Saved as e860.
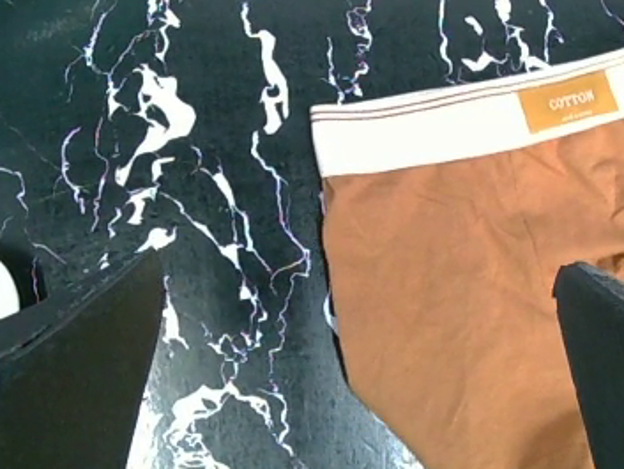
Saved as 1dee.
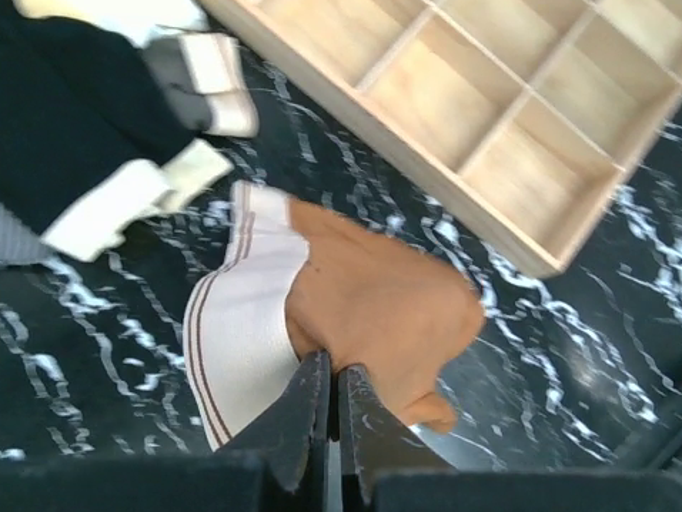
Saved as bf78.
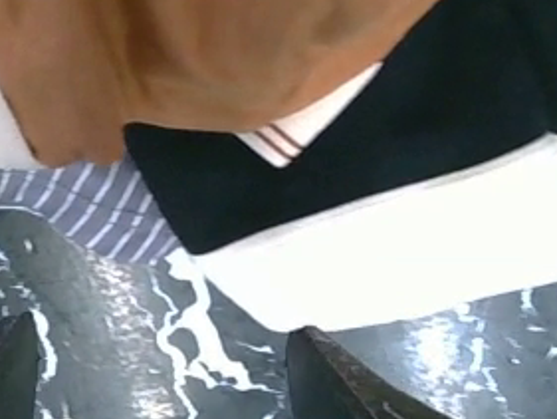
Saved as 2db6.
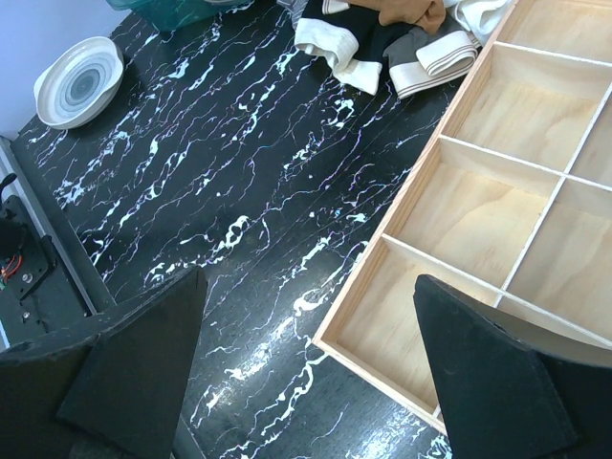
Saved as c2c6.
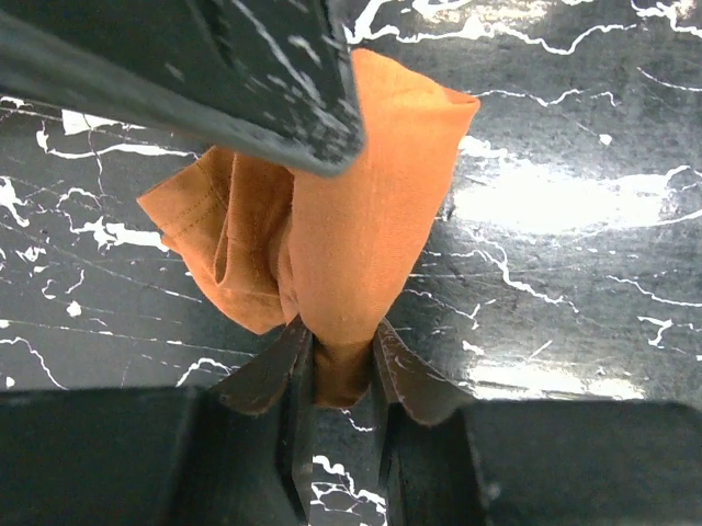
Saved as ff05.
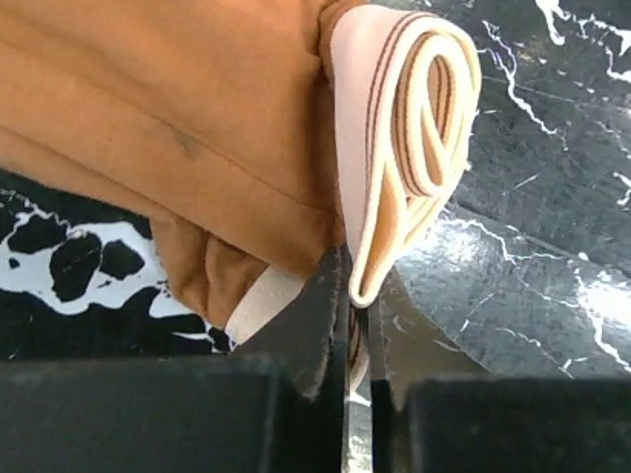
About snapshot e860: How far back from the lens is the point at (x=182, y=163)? about 33.4 centimeters
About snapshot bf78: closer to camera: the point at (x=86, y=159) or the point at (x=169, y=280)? the point at (x=86, y=159)
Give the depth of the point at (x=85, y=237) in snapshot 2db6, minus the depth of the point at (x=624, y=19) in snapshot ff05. 35.4 centimeters
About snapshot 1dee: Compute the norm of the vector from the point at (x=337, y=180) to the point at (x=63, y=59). about 23.2 centimeters
